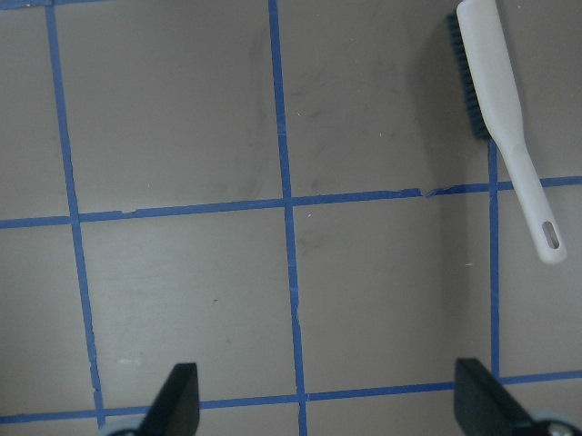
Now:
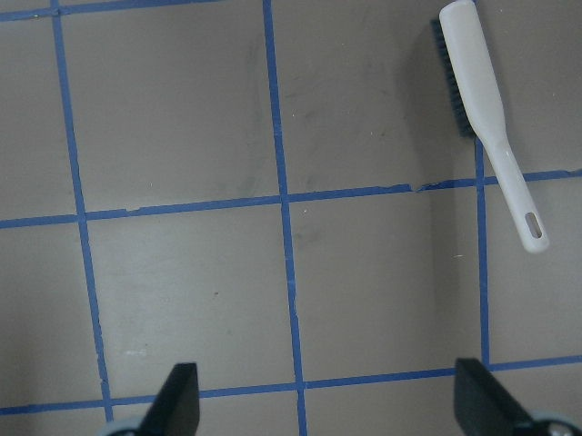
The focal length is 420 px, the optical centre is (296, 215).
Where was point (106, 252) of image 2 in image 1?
[100, 256]
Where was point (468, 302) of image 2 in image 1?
[479, 312]
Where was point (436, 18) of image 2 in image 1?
[452, 13]
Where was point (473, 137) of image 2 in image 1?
[487, 140]
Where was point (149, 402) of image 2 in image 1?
[144, 410]
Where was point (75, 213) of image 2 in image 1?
[67, 214]
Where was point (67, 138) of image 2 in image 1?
[60, 135]
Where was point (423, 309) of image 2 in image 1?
[431, 319]
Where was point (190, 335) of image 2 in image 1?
[187, 344]
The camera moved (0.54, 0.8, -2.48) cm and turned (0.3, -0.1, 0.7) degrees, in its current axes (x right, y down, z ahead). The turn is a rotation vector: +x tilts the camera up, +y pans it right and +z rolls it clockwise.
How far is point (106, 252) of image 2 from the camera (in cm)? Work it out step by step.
In image 1: (100, 256)
Lens distortion: small
With the camera's turn undone = (100, 256) rotated by (-0.3, 0.1, -0.7) degrees = (101, 261)
Parallax in y = 261 − 252 = 9 px, too small to triangulate
Estimated depth ≈ 51.4 cm
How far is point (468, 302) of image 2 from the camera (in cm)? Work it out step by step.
In image 1: (479, 312)
Lens distortion: small
With the camera's turn undone = (479, 312) rotated by (-0.3, 0.1, -0.7) degrees = (481, 312)
Parallax in x = 481 − 468 = 13 px
Pixels from centre = 481 − 296 = 185 px
Depth = (focal length × move right − pixels from centre × move ahead) / parallax = (420 × 0.54 − 185 × (-2.48)) / 13 = (226.8 − (-458.8)) / 13 = 685.6 / 13 = 52.7 cm
